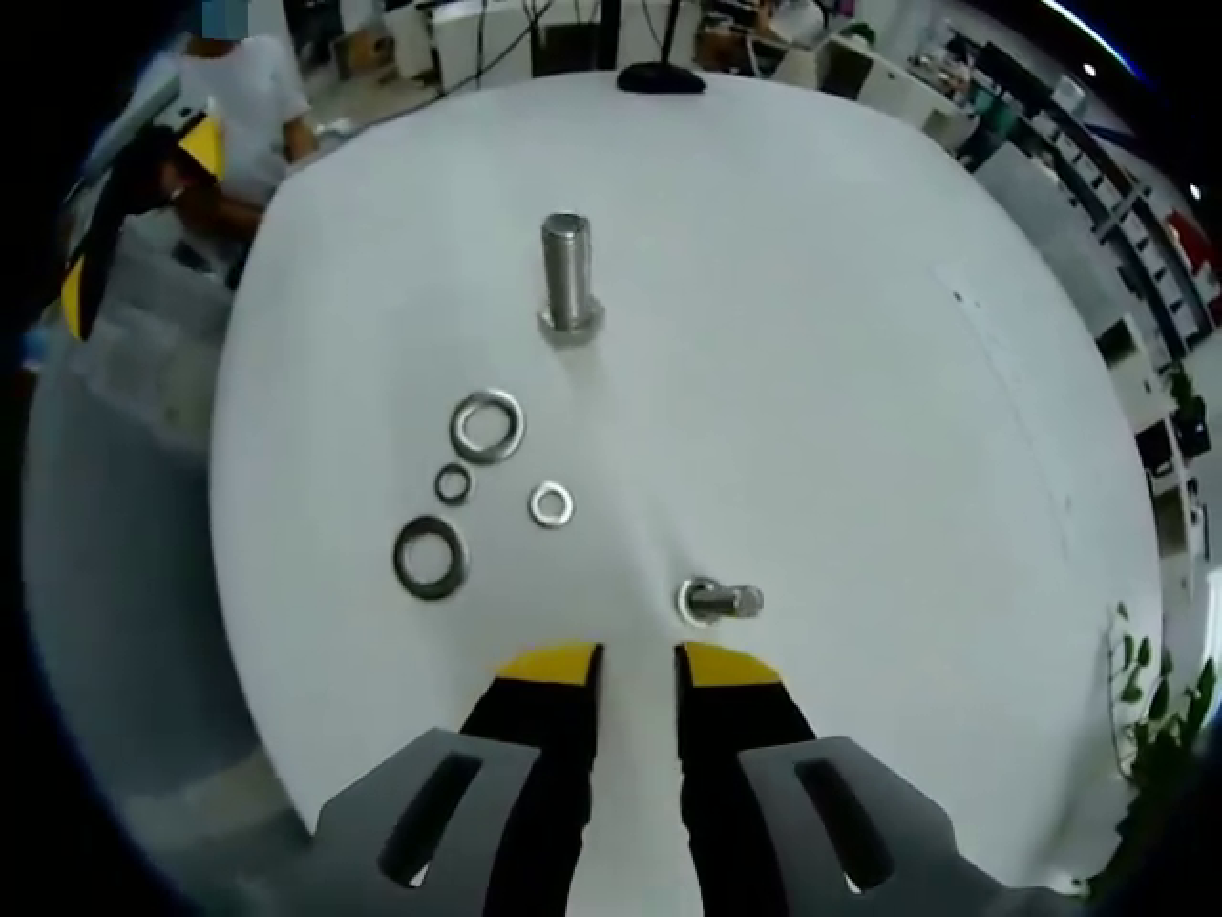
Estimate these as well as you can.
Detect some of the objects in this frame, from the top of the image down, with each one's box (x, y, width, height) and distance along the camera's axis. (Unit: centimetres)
- metal bolt: [538, 212, 65, 134], 17.2 cm
- metal washer: [449, 390, 76, 76], 17.6 cm
- metal washer: [391, 516, 79, 86], 15.1 cm
- metal bolt: [676, 577, 88, 48], 14.4 cm

